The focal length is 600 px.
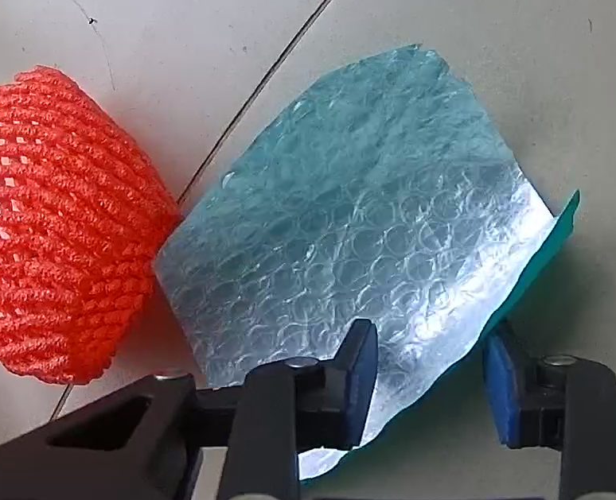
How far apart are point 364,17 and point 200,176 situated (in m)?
0.079

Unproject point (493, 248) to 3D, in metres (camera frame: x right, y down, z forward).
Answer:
(0.053, 0.000, 0.166)

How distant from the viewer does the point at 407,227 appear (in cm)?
17.1

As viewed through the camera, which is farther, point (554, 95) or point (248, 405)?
point (554, 95)

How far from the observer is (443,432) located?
0.171 m

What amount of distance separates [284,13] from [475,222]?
0.104 metres

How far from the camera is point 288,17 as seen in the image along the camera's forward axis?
204 millimetres

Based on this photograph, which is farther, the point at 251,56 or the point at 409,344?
the point at 251,56

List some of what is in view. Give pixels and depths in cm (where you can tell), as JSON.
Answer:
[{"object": "teal bubble-wrap mailer", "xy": [355, 218], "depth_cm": 17.3}, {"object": "orange foam fruit net", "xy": [44, 218]}]

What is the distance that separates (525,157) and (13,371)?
0.178 meters

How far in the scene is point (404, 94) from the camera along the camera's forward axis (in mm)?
158

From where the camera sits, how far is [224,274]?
18.2cm

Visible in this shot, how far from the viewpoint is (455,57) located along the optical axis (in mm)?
185

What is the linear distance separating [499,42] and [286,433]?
15.2cm

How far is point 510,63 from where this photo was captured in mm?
180

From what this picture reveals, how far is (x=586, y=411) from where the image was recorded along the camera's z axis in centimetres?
8.0

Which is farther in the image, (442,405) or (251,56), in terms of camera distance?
(251,56)

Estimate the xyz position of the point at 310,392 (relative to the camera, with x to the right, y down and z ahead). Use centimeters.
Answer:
(0.0, 2.5, 10.4)
